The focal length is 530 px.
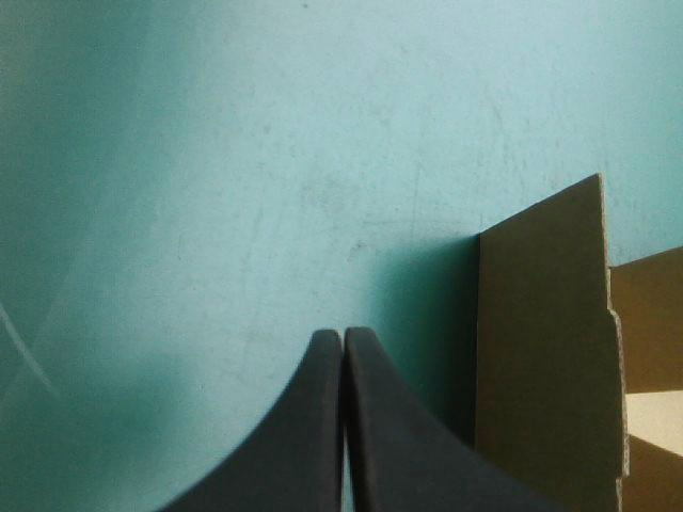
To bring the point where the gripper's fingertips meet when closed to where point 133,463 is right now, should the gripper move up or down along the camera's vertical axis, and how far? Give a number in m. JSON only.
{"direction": "down", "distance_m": 0.065}

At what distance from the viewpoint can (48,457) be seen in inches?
8.21

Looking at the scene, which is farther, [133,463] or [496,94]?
[496,94]

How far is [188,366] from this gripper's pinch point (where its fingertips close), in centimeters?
14.0

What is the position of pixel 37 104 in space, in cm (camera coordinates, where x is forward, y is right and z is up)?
(23.9, -13.4, 5.7)

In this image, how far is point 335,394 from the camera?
3.52 inches

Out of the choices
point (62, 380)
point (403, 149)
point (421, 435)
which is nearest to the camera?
point (421, 435)

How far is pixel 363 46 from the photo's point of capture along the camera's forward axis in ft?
1.079

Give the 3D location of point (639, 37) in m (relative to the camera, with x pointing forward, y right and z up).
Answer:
(0.462, 0.262, 0.167)

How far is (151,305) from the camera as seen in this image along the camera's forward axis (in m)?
0.238

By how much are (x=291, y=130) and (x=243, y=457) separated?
0.778ft

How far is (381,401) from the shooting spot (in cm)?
8.5

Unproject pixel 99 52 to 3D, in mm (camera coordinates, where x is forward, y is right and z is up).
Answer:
(257, -115, 86)

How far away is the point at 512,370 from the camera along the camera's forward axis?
0.259 meters

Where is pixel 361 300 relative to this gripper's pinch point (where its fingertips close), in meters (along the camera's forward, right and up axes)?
(0.164, 0.011, -0.007)

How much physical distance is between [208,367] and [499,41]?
0.990 feet

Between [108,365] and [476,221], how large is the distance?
0.222 metres

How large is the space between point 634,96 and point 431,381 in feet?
1.017

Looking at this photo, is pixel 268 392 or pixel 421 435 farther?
pixel 268 392

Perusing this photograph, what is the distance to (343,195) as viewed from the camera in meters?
0.296

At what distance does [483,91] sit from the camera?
364mm

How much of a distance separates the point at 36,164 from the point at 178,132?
0.064m

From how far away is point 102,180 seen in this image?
0.243 m

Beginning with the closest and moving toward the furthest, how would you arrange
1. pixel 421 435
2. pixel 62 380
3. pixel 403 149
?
pixel 421 435
pixel 62 380
pixel 403 149

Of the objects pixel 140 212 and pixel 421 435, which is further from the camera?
pixel 140 212

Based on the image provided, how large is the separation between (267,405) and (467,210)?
0.170m

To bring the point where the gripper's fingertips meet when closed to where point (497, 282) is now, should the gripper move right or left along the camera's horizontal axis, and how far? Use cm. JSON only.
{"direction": "right", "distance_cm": 8.7}
